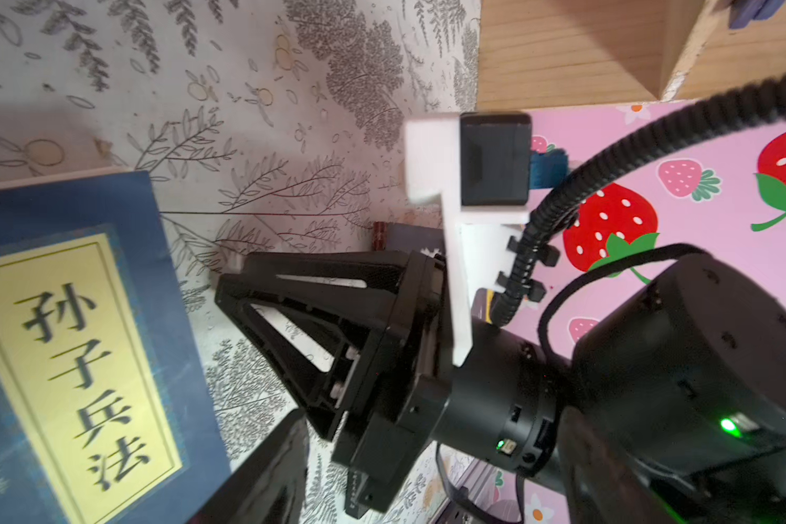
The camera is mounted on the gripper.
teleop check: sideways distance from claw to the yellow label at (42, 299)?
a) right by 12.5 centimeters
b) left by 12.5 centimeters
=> b) left by 12.5 centimeters
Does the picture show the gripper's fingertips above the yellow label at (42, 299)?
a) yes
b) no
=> b) no
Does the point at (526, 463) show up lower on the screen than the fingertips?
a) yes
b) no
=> a) yes
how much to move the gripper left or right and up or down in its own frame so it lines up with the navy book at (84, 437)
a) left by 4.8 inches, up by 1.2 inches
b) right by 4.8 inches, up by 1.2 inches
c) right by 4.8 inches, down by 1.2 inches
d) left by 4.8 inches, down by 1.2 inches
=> d) left by 4.8 inches, down by 1.2 inches
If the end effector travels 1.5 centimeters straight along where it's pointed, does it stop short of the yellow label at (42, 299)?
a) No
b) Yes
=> b) Yes
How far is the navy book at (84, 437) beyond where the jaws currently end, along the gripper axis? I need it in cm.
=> 1.5 centimeters.
